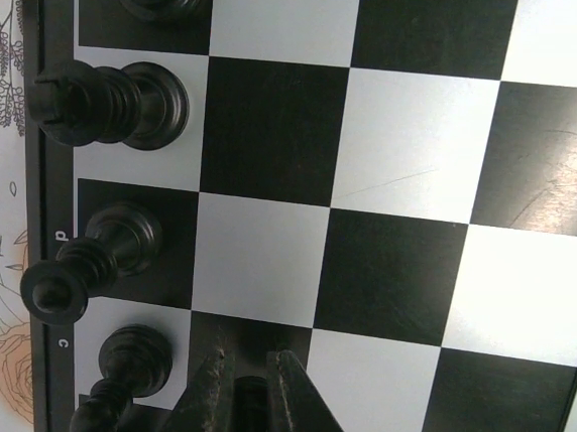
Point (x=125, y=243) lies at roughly 9.5 centimeters from the camera.
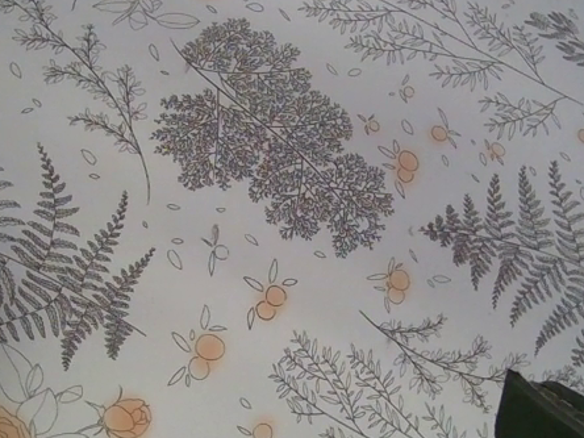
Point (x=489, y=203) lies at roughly 29.7 centimeters from the camera.
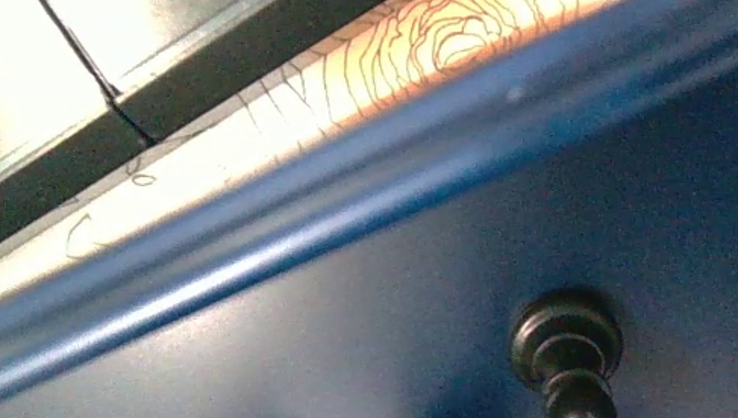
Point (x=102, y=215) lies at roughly 9.8 centimeters from the camera.
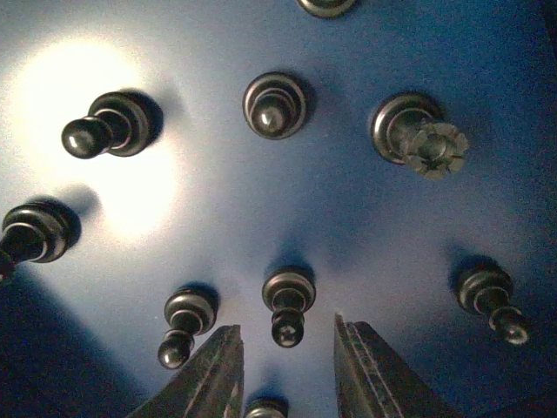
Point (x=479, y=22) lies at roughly 8.4 centimeters from the camera.
